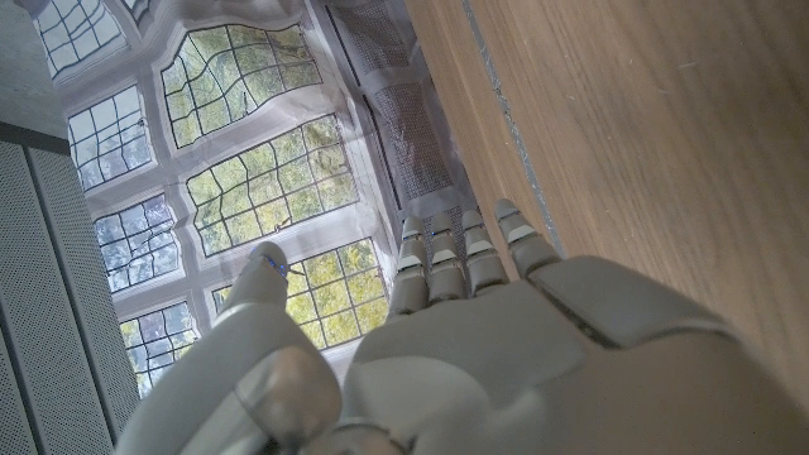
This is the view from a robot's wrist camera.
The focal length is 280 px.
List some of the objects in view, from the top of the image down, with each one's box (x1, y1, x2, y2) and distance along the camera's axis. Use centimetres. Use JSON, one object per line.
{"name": "grey perforated panel", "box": [335, 0, 408, 73], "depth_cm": 56.4}
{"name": "grey perforated panel", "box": [374, 83, 451, 200], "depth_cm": 53.8}
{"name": "grey perforated panel", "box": [29, 149, 139, 432], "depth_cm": 119.8}

